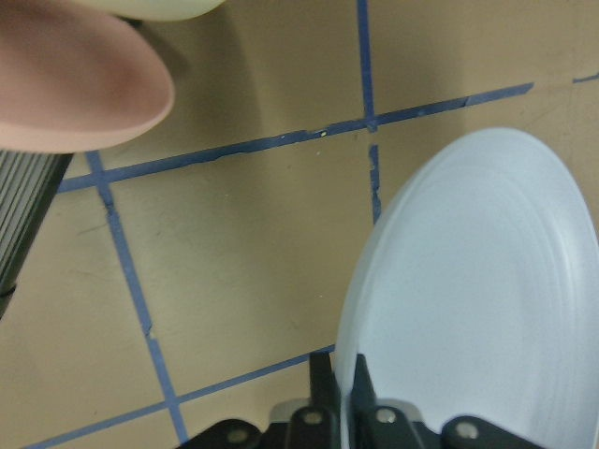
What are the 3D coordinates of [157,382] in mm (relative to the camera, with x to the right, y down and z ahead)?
(-143, 155, 423)

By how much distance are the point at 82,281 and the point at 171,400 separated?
0.513 feet

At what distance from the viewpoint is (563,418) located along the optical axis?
22.6 centimetres

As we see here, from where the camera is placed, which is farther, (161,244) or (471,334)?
(161,244)

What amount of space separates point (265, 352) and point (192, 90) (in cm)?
26.7

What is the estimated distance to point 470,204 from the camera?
18.9cm

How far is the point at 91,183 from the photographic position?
34.3 cm

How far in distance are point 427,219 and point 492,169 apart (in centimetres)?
3.9

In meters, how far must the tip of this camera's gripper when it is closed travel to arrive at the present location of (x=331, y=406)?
0.04

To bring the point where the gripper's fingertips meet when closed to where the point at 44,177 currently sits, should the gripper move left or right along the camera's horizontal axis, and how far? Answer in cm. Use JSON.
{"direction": "left", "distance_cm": 15.9}

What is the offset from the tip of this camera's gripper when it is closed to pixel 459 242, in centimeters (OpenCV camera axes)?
(5.8, -5.0, 3.3)

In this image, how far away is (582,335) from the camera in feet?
0.76

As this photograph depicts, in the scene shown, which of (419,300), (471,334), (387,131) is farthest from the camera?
(387,131)

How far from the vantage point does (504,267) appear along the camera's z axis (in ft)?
0.70

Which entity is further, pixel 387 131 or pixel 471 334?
pixel 387 131

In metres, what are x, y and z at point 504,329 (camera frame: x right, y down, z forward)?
(0.104, 0.055, 0.224)

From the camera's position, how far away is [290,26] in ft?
1.15

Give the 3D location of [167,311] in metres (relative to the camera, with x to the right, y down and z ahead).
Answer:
(-0.127, 0.082, 0.401)

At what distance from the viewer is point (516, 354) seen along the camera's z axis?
0.23 meters

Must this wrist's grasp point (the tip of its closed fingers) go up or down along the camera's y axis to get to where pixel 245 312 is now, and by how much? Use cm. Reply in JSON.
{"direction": "down", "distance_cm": 3.0}

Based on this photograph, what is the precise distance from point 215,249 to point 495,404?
25.8 cm

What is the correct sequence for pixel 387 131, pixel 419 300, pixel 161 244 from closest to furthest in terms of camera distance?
pixel 419 300
pixel 161 244
pixel 387 131

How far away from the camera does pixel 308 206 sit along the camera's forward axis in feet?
1.34

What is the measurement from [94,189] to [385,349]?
27.2 centimetres

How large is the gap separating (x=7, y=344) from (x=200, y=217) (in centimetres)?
19.4

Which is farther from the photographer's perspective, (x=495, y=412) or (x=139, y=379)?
(x=139, y=379)

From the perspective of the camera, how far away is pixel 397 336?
7.28 inches
